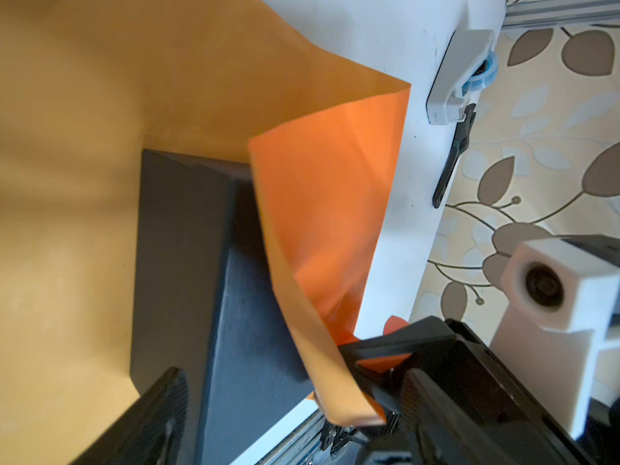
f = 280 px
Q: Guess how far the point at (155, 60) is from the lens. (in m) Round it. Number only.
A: 0.12
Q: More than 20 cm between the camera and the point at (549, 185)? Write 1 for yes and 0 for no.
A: 1
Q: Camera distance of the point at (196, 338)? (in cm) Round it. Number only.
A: 11
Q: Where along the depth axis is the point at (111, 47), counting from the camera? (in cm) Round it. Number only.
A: 11
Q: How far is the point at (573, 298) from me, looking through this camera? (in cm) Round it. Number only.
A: 12
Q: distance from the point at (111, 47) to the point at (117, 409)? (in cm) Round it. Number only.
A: 18
